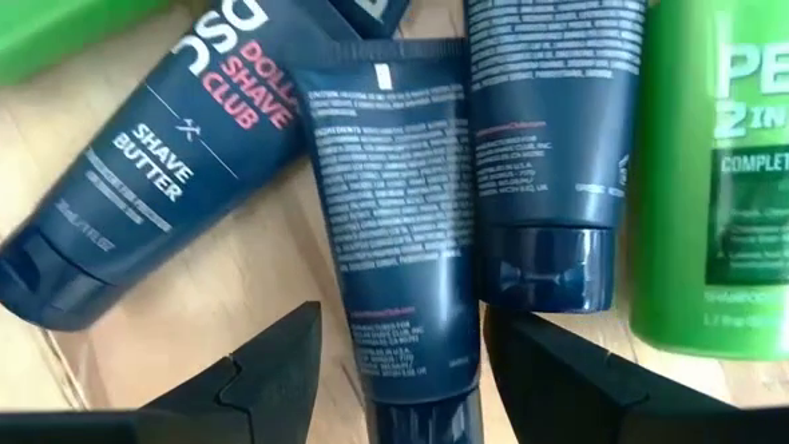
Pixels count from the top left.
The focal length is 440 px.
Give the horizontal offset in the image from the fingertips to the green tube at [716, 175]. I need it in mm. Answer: 56 millimeters to the right
